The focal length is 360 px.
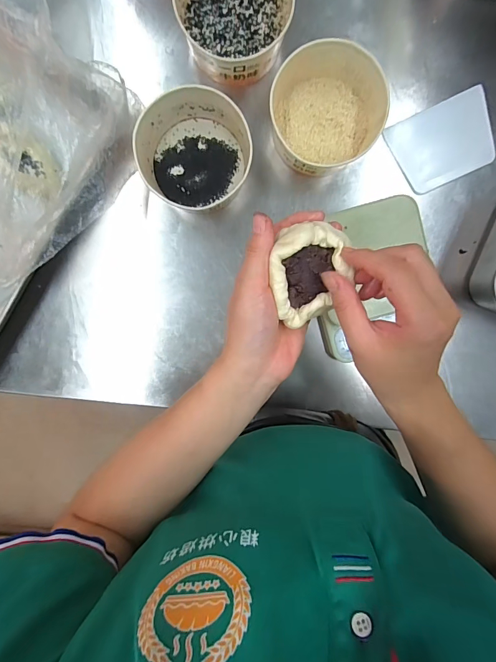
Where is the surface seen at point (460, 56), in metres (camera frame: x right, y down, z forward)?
(0.296, -0.382, 0.504)

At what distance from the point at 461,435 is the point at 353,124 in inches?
15.07

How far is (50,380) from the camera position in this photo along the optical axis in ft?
1.642

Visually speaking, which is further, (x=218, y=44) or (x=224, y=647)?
(x=218, y=44)

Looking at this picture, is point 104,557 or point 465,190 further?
point 465,190

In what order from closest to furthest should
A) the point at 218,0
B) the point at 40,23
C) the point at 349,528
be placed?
1. the point at 349,528
2. the point at 40,23
3. the point at 218,0

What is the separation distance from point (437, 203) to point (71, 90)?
0.473m

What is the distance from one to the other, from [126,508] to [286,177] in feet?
1.392

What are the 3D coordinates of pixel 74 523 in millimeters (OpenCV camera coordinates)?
(-142, 158, 297)

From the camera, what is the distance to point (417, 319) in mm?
231

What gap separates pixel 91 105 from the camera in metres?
0.421

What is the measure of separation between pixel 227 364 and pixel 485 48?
0.553 m

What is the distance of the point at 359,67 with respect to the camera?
0.424m

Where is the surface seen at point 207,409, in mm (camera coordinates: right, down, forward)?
(-32, 63, 289)

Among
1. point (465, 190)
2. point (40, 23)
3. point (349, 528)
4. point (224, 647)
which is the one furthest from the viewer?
point (465, 190)

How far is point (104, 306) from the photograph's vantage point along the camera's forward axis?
0.504 metres

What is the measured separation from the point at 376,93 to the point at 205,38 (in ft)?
0.706

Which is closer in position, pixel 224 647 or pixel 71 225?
pixel 224 647

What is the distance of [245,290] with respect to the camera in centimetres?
26.6

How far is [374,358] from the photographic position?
261 millimetres

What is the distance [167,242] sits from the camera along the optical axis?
50.1 centimetres

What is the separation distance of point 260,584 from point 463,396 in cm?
45.2

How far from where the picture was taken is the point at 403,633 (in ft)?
0.565
